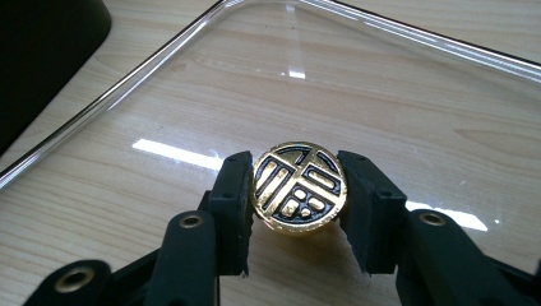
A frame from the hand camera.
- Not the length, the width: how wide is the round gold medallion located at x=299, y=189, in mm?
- Around 28 mm.
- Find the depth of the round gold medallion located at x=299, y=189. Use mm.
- Around 82 mm.
